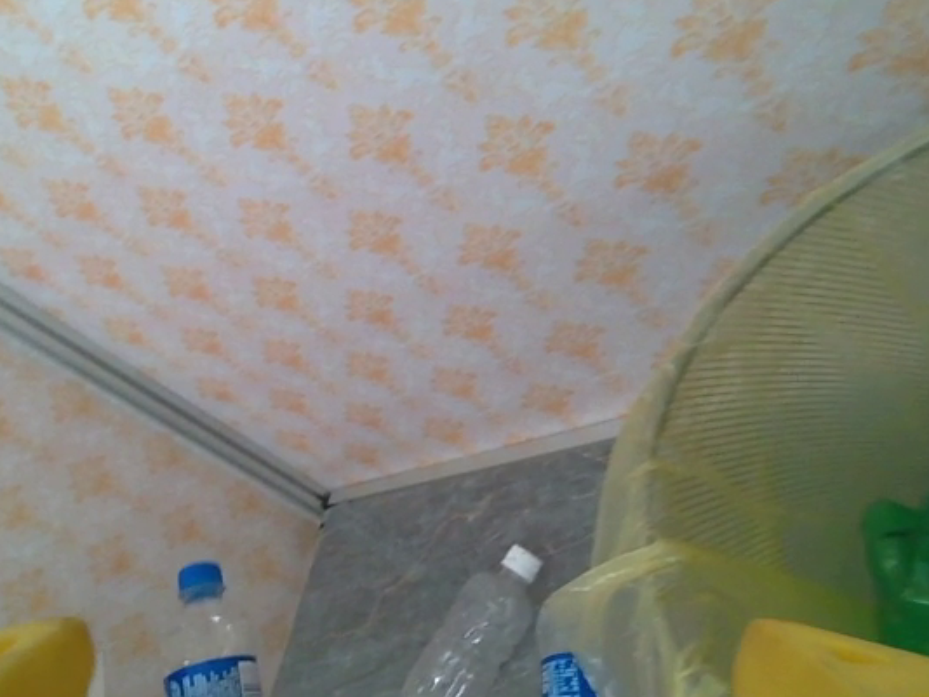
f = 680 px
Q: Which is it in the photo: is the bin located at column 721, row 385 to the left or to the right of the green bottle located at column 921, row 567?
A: left
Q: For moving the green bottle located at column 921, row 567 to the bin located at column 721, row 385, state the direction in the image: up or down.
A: up
